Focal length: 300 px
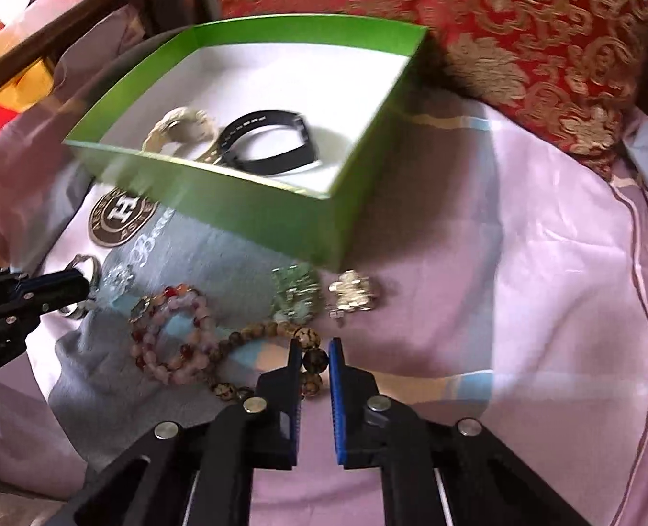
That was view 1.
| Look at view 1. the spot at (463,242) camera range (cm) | 16.0 |
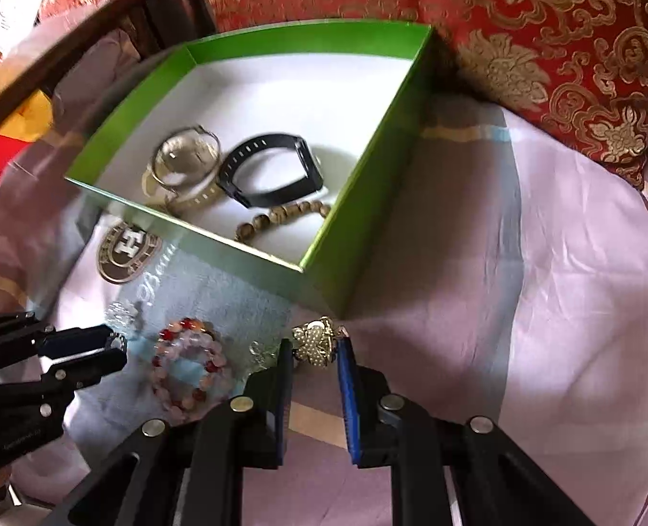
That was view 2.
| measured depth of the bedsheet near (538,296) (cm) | 12.6 |
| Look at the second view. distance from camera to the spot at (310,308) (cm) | 15.4 |
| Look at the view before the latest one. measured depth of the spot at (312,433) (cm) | 12.8 |
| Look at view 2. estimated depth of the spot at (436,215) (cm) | 16.4 |
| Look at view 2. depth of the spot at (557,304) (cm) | 12.0 |
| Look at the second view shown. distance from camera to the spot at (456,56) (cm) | 16.1 |
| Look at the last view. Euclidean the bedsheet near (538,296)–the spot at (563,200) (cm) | 7.7 |
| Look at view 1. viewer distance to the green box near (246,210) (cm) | 14.3 |
